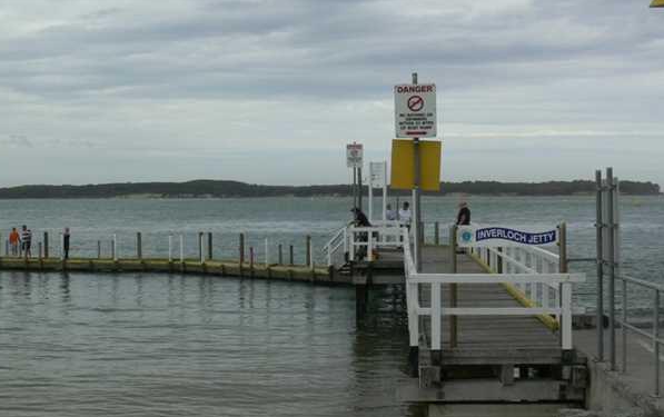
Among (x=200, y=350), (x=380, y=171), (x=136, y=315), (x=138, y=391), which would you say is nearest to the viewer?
(x=138, y=391)

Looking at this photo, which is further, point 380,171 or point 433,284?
point 380,171

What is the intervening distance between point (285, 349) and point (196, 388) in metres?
4.62

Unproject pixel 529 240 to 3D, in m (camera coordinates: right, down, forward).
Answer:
(2.37, 0.38, 11.90)

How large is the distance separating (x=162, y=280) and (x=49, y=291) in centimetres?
468

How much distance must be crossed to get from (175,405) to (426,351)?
5.08m

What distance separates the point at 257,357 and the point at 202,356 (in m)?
1.06

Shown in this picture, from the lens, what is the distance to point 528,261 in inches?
829

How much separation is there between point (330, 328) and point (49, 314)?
817cm

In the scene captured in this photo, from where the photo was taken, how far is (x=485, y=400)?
10533mm

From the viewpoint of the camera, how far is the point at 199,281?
35.1m

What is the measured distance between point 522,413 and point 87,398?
275 inches

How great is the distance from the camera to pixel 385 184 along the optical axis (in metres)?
31.8

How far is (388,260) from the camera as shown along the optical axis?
79.1 ft

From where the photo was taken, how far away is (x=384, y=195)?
32.0m

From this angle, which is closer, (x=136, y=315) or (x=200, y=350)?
(x=200, y=350)

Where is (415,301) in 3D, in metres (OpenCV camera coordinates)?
(0.93, 1.05, 11.11)

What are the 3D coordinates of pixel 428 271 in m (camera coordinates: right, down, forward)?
(2.04, 1.34, 20.92)

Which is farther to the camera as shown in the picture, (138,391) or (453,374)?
(138,391)

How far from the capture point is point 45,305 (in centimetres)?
2850

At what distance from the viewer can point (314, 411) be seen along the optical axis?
13.7 meters

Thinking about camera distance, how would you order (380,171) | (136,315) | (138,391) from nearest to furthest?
1. (138,391)
2. (136,315)
3. (380,171)

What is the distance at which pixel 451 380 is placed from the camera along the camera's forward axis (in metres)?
10.6
